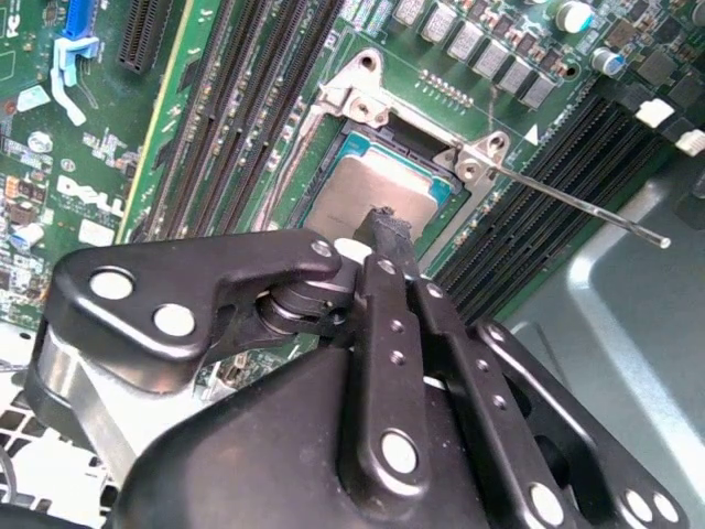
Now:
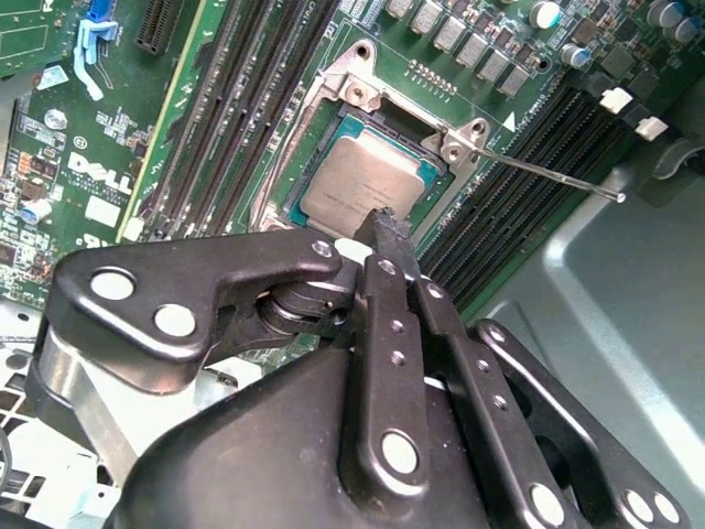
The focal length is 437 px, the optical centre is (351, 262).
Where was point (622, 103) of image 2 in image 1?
[662, 116]
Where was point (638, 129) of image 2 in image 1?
[679, 143]
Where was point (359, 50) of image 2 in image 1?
[364, 60]
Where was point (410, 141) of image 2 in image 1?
[421, 158]
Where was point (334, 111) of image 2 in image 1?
[337, 128]
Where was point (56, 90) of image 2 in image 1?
[38, 112]
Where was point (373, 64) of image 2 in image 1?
[380, 76]
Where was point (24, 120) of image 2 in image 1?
[8, 143]
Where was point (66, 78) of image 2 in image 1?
[48, 99]
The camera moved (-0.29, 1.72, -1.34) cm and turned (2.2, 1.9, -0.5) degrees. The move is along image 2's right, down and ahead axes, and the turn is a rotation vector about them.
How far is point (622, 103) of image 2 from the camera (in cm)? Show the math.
In image 1: (662, 116)
Lens distortion: small
With the camera's turn undone = (662, 116) rotated by (-2.2, -1.9, 0.5) degrees = (638, 140)
Disparity in y = 140 - 103 = 37 px
Pixels from centre = 140 - 262 = -122 px
Depth = (focal length * move down - pixels from centre * move ahead) / disparity = (437 * 1.72 - (-122) * (-1.34)) / 37 = (751.64 - 163.48) / 37 = 588.16 / 37 = 15.9 cm
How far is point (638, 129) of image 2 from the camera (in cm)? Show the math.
In image 1: (679, 143)
Lens distortion: small
With the camera's turn undone = (679, 143) rotated by (-2.2, -1.9, 0.5) degrees = (655, 166)
Disparity in y = 166 - 129 = 37 px
Pixels from centre = 166 - 262 = -96 px
Depth = (focal length * move down - pixels from centre * move ahead) / disparity = (437 * 1.72 - (-96) * (-1.34)) / 37 = (751.64 - 128.64) / 37 = 623 / 37 = 16.8 cm
